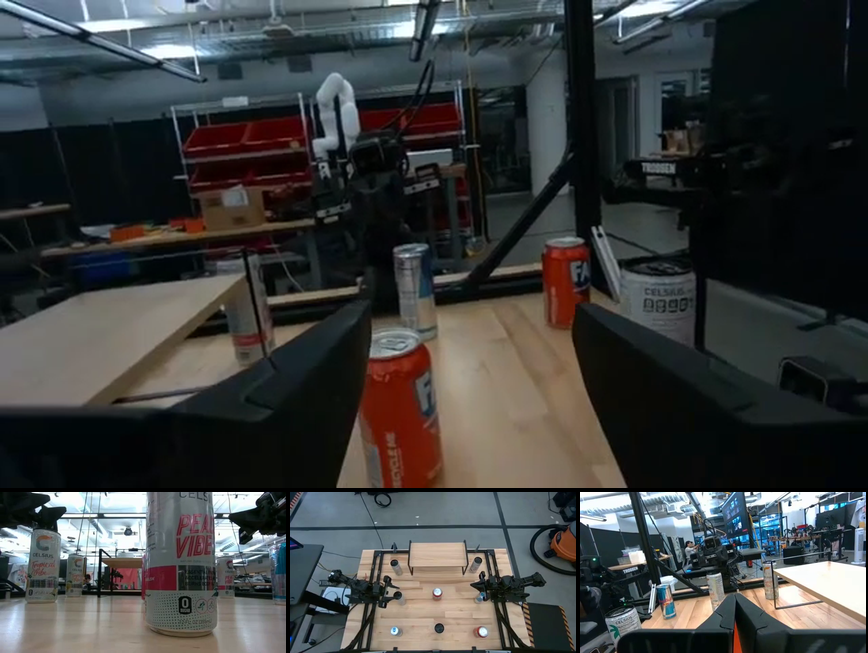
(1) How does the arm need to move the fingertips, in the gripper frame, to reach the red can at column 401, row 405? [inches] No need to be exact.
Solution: left: 1, then down: 7, then forward: 7
